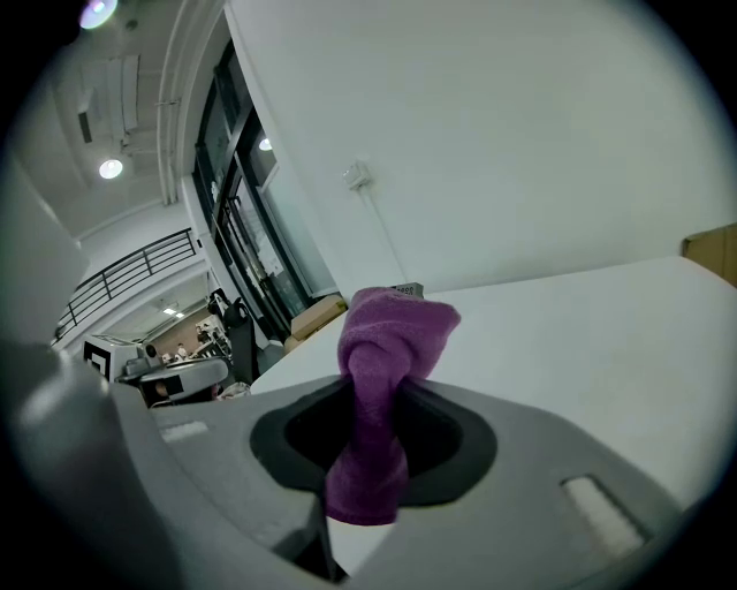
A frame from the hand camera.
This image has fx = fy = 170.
Between the surface at x=515, y=205 and the surface at x=242, y=242, the one closer to the camera is the surface at x=515, y=205.
The surface at x=260, y=287 has a depth from the camera of 219 cm.
Looking at the surface at x=316, y=294 and the surface at x=267, y=280, the one further back is the surface at x=267, y=280.
Seen from the camera, the surface at x=220, y=263 lies further off than the surface at x=492, y=307 by about 257 cm.
